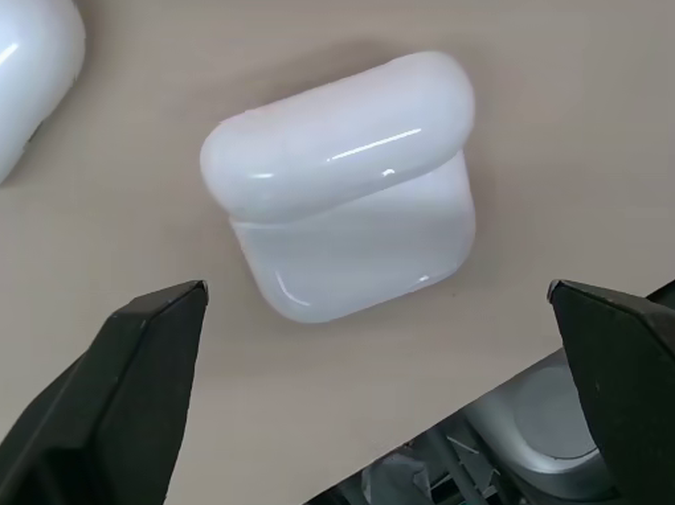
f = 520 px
Of the spot at 285,352 and the spot at 21,127, which one is farther from the camera?
spot at 285,352
I'm wondering how far the spot at 395,362 is from the spot at 9,123. (Unit: cm) Just the number.
9.2
Work out whether the spot at 458,399 or the spot at 9,123 is the more distant one.
spot at 458,399
What's the front-to-back distance from the spot at 155,116 to the spot at 395,362, relative to the camera? (Unit: cm) Just the number.
2.2
Find the distance between the spot at 204,81 and the camera. (Unit: cm) Just the number.
9.8
